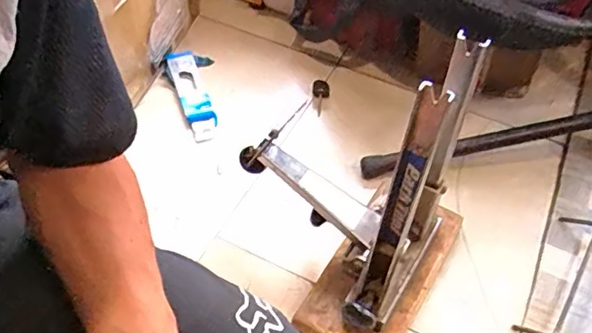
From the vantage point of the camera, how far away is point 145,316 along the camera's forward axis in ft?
1.311

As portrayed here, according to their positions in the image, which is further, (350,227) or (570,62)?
(570,62)

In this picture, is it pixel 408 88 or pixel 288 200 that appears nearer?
pixel 288 200

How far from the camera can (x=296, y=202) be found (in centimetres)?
113.5

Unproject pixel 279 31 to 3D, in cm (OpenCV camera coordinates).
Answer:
(-4.6, -36.8, 148.4)

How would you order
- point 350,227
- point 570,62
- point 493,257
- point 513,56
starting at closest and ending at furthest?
point 350,227 < point 493,257 < point 513,56 < point 570,62

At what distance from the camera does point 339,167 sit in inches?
49.12

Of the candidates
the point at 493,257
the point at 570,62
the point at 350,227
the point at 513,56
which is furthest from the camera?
the point at 570,62

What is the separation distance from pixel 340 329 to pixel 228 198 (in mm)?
381

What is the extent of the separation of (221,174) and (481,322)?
0.602 metres

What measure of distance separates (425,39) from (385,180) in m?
0.390

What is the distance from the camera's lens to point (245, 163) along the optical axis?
100.6 cm

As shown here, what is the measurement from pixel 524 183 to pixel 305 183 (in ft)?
1.739

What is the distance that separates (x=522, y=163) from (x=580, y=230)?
0.187 meters

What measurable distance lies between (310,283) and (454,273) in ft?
0.929

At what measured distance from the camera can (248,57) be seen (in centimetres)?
147.6

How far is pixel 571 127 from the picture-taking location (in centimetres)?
115.2

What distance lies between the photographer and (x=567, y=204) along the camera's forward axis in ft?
3.815

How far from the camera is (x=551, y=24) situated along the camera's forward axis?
3.749 feet

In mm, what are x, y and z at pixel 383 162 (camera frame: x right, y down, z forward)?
(187, -8, 1166)

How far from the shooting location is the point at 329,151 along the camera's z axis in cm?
127.8

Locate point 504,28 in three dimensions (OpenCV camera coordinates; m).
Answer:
(0.455, -0.300, 1.194)

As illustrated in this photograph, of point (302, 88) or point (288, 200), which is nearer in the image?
point (288, 200)
